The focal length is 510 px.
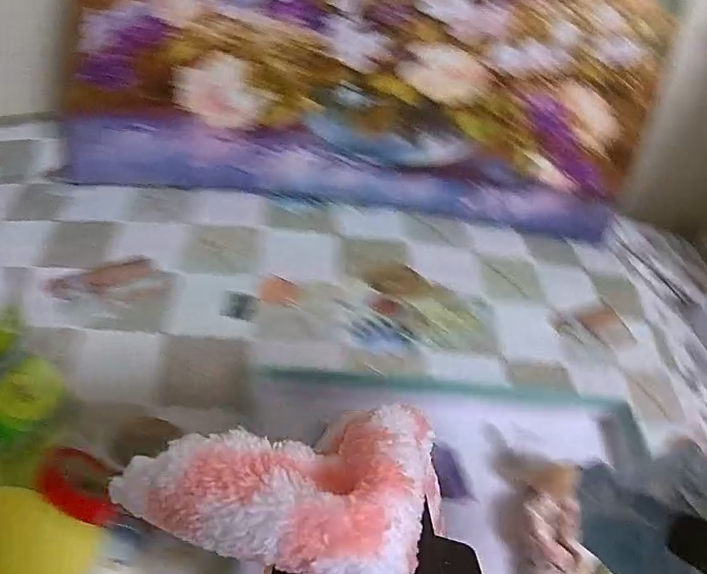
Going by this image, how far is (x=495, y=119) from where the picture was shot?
473mm

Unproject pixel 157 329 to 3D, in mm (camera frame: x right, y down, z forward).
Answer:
(-147, 28, 362)

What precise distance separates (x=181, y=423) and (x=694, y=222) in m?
0.74

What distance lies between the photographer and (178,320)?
14.61 inches

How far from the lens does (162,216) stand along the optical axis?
446mm

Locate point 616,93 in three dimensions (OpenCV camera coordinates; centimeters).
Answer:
(27.1, -21.4, 46.2)

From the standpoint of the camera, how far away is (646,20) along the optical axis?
1.374ft

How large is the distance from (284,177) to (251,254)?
9.7 cm

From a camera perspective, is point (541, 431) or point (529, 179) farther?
point (529, 179)

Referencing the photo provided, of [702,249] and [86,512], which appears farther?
[702,249]

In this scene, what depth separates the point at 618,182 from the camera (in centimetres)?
51.6

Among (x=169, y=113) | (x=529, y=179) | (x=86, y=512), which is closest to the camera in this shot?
(x=86, y=512)

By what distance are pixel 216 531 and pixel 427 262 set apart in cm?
40.7

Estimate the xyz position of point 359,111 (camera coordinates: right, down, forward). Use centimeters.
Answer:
(0.5, -16.6, 46.1)

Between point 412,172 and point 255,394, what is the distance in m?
0.27

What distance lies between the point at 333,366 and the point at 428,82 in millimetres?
278

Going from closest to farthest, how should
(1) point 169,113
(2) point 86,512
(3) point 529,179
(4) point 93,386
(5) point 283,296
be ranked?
(2) point 86,512, (4) point 93,386, (5) point 283,296, (1) point 169,113, (3) point 529,179

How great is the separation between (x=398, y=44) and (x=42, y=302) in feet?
1.23

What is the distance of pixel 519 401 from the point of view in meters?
0.37

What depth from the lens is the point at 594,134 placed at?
0.48 m

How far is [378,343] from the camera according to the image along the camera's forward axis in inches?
15.37

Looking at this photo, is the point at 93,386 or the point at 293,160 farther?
the point at 293,160

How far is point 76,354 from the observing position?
0.33 meters
